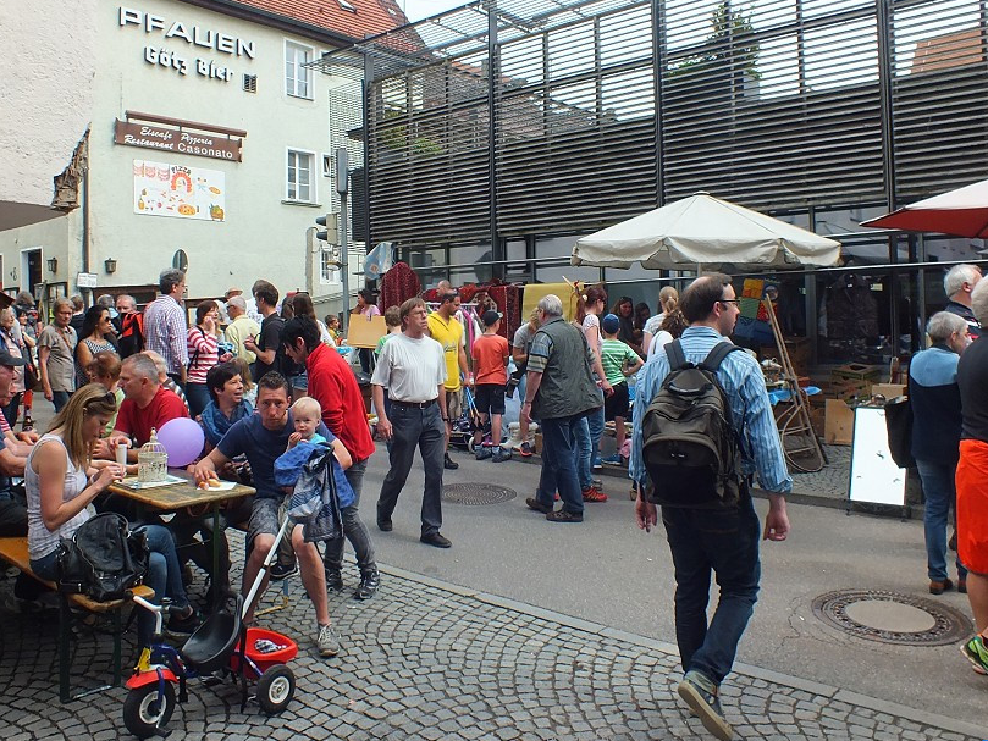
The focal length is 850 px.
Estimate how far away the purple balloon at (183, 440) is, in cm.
547.3
